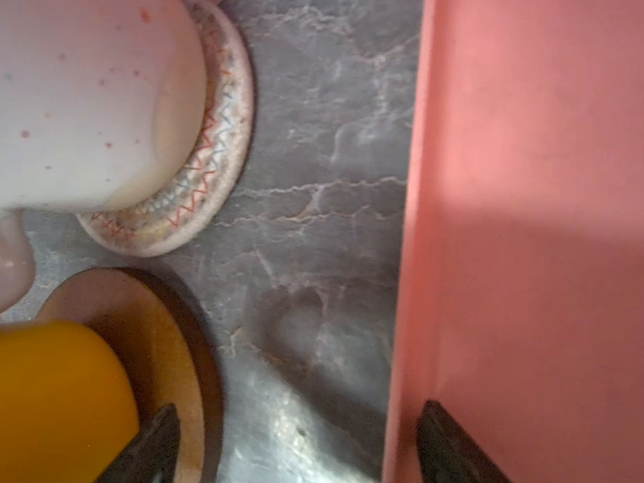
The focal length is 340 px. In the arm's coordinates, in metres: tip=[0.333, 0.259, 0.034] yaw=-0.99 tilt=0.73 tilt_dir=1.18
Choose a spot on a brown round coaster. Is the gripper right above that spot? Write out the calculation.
Brown round coaster: pixel (170, 337)
Spot straight below the gripper: (317, 400)
Offset right in the picture ~ -0.053 m
Offset up in the picture ~ 0.017 m
Picture right, in the arm's axes = (cos(yaw), sin(yaw)) = (cos(-0.99), sin(-0.99)) = (0.549, -0.836)
Picture up, in the arm's axes = (-sin(yaw), cos(yaw)) = (0.836, 0.549)
Move = offset right * picture right + offset up * picture up = -0.053 * (0.549, -0.836) + 0.017 * (0.836, 0.549) = (-0.015, 0.054) m
Target = tip + move = (0.333, 0.259) + (-0.015, 0.054) = (0.318, 0.313) m
Length of the move = sqrt((-0.015)**2 + 0.054**2) = 0.056 m
Lined up (within 0.02 m)? 0.056 >= 0.02, so no
